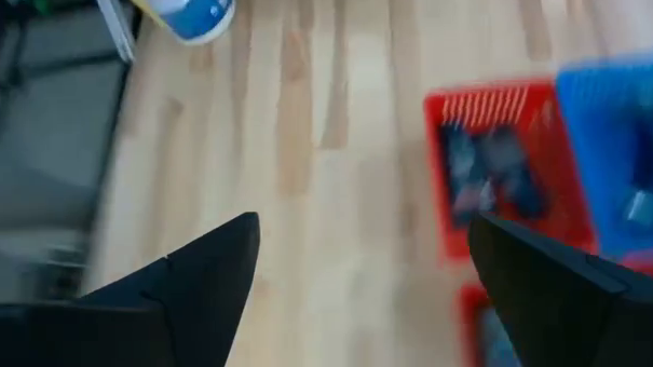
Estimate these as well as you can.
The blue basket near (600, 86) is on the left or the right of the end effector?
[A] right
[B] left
[A]
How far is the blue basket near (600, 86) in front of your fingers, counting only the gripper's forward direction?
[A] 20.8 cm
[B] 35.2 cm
[A]
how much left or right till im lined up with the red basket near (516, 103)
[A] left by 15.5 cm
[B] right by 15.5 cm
[B]
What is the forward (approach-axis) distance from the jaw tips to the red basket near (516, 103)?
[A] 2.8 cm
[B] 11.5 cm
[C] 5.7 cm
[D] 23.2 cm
[D]
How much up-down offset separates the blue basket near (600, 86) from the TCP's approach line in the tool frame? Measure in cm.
Up by 1.9 cm.
